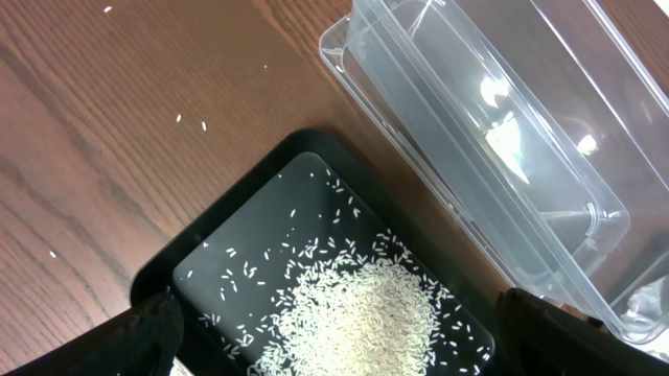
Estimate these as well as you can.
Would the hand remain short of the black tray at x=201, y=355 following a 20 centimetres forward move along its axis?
no
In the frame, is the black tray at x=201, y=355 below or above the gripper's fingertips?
below
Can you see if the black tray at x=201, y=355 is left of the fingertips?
yes
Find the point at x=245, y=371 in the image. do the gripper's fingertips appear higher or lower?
higher
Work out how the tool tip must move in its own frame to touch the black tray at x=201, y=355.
left 10.6 centimetres, then down 16.1 centimetres, then forward 10.8 centimetres
